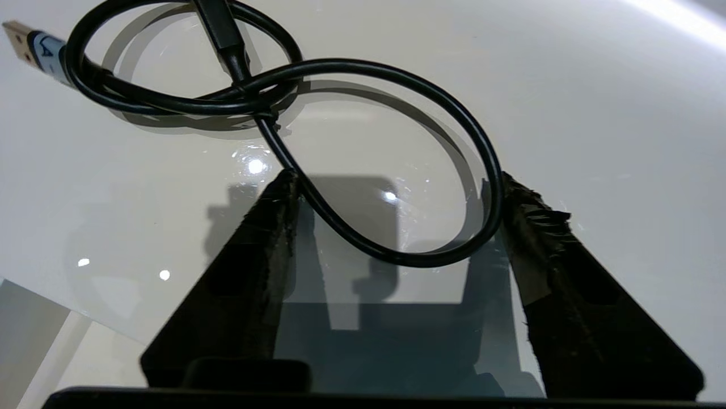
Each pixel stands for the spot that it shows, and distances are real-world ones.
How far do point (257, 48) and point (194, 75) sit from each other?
0.024 m

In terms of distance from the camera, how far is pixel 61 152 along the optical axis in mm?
121

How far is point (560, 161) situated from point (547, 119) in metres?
0.017

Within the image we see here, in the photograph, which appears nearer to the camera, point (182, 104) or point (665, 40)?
point (182, 104)

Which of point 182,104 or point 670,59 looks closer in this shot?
point 182,104

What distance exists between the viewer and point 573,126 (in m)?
0.144

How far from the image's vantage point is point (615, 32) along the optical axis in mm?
149

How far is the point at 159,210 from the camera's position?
12.4 centimetres

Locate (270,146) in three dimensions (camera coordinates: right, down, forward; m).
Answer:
(-0.031, -0.019, 0.120)

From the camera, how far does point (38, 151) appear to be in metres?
0.120

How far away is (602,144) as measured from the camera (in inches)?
5.65

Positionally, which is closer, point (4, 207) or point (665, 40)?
point (4, 207)

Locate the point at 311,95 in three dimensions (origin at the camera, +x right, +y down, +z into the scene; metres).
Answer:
(-0.019, -0.039, 0.130)

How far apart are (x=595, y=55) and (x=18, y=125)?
21.3 centimetres

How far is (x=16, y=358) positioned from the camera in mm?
216

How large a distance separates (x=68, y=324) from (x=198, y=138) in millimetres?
202

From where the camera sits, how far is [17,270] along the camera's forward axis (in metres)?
0.112

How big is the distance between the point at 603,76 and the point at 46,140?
208mm

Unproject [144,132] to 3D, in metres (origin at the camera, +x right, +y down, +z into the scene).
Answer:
(-0.075, -0.025, 0.124)

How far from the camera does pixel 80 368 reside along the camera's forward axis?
9.23 inches

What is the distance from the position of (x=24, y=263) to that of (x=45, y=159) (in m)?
0.034
